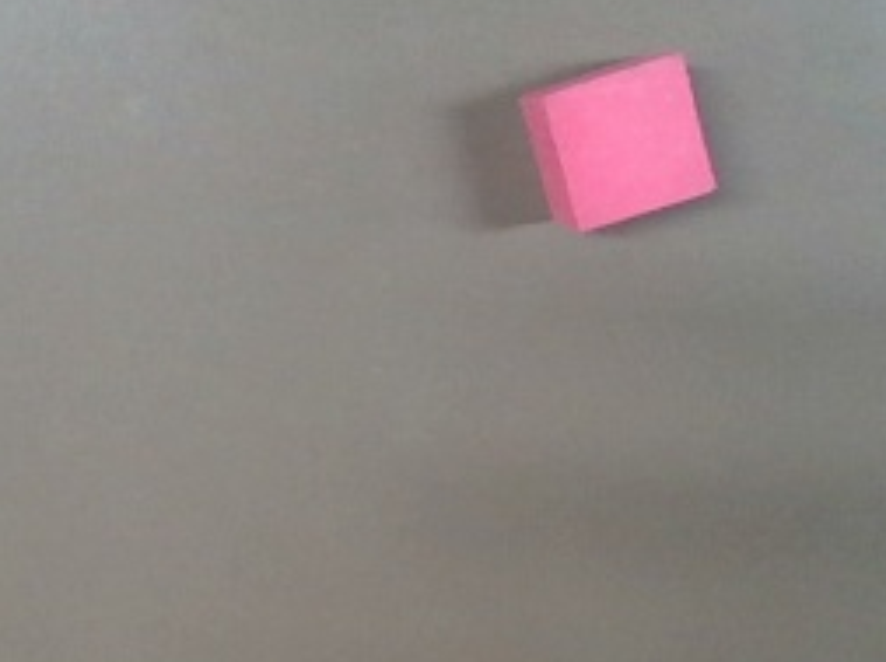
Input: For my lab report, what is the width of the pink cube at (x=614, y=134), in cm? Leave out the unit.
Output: 6.6
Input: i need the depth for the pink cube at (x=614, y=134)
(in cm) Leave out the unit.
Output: 56.1
